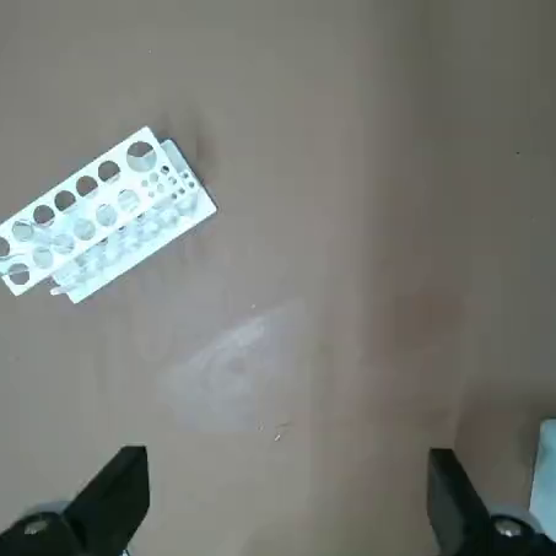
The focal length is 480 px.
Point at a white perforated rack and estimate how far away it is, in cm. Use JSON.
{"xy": [138, 196], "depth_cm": 49.1}
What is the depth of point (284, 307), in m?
0.612
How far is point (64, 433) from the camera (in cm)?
64.0
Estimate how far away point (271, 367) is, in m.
0.626
